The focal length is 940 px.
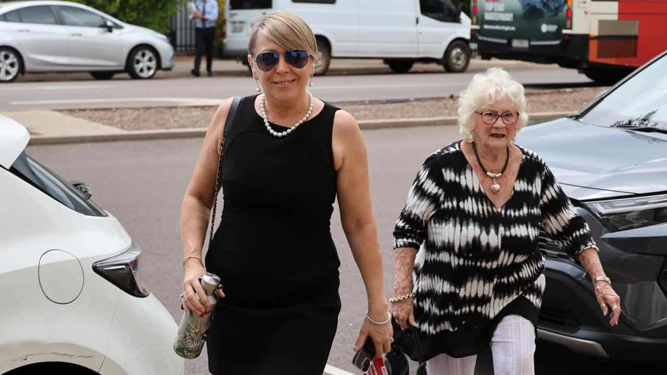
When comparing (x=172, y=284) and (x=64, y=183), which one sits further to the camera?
(x=172, y=284)

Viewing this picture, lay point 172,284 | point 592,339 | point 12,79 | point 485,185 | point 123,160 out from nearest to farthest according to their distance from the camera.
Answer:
point 485,185, point 592,339, point 172,284, point 123,160, point 12,79

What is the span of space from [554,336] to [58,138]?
8310mm

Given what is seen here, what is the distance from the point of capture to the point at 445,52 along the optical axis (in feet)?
72.9

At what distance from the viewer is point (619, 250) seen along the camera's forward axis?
399cm

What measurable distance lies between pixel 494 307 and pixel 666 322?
41.9 inches

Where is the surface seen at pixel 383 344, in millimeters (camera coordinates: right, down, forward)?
(153, 476, 2844)

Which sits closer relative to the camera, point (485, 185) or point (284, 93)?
point (284, 93)

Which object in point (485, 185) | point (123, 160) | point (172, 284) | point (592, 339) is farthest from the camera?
point (123, 160)

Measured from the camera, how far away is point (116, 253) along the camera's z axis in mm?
2977

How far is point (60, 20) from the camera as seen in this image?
17.9 meters

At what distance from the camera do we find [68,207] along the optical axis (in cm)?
296

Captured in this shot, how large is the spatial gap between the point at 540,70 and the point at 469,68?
2049 millimetres

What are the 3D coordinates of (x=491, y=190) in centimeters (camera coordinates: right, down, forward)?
(57, 1, 335)

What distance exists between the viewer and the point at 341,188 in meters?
2.80

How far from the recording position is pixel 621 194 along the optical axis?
4129 millimetres

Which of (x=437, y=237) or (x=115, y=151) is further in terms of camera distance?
(x=115, y=151)

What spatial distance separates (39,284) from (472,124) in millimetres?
1625

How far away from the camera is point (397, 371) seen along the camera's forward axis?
3.33 m

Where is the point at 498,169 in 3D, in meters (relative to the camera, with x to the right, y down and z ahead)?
(0.60, -0.07, 3.40)

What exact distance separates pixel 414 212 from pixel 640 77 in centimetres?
293

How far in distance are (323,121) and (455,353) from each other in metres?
1.09

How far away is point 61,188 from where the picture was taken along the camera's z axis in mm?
3035
